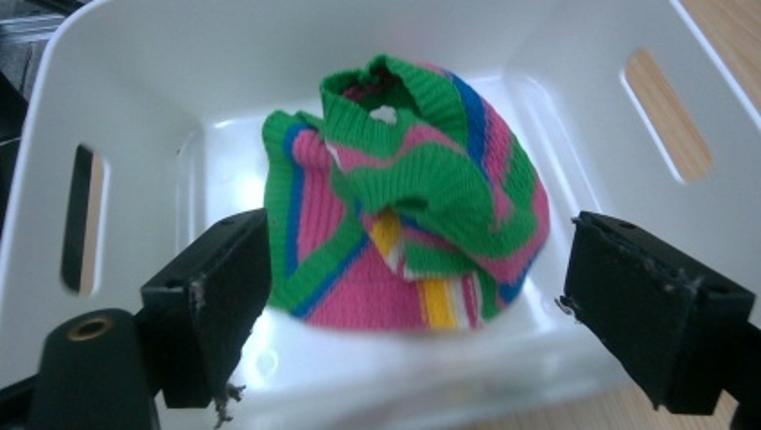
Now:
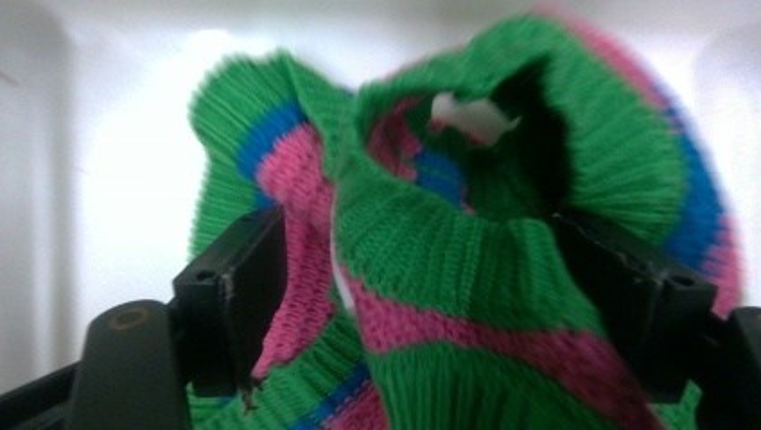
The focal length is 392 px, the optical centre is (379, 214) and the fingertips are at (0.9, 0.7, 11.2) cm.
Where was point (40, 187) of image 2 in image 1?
[191, 195]
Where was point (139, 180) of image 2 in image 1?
[238, 184]
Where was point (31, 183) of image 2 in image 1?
[188, 194]
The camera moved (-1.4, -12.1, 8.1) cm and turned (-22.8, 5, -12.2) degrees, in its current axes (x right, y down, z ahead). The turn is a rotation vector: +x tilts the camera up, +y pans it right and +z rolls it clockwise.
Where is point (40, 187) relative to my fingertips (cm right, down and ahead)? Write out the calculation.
In image 1: (191, 195)
Lens distortion: small
With the camera's turn undone = (191, 195) rotated by (22.8, -5, 12.2) degrees = (146, -32)
Shift in y = -32 − 187 = -219 px
Pixels from centre = -32 − 214 = -246 px
Depth = (focal length × move down − pixels from centre × move ahead) ÷ shift = (392 × (-12.1) − (-246) × 8.1) ÷ (-219) = (-4743.2 − (-1992.6)) ÷ (-219) = -2750.6 ÷ (-219) = 12.6 cm
Right of the camera = (x − centre x) × depth ÷ focal length = (40 − 379) × 12.6 ÷ 392 = -10.9 cm
Down from the camera = (y − centre y) × depth ÷ focal length = (187 − 214) × 12.6 ÷ 392 = -0.9 cm
From the fingertips = (right, down, depth) − fingertips = (-10.9, -0.9, 12.6) − (0.9, 0.7, 11.2) = (-11.8, -1.6, 1.4) cm
Between the fingers? no
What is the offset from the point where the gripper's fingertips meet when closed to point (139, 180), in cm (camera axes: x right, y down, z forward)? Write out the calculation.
In image 1: (238, 184)
Lens distortion: small
With the camera's turn undone = (238, 184) rotated by (22.8, -5, 12.2) degrees = (205, -32)
Shift in y = -32 − 180 = -212 px
Pixels from centre = -32 − 214 = -246 px
Depth = (focal length × move down − pixels from centre × move ahead) ÷ shift = (392 × (-12.1) − (-246) × 8.1) ÷ (-212) = (-4743.2 − (-1992.6)) ÷ (-212) = -2750.6 ÷ (-212) = 13.0 cm
Right of the camera ≈ -8.1 cm
Down from the camera ≈ -1.2 cm
From the fingertips = (right, down, depth) − fingertips = (-8.1, -1.2, 13.0) − (0.9, 0.7, 11.2) = (-9.0, -1.9, 1.8) cm
Between the fingers? no
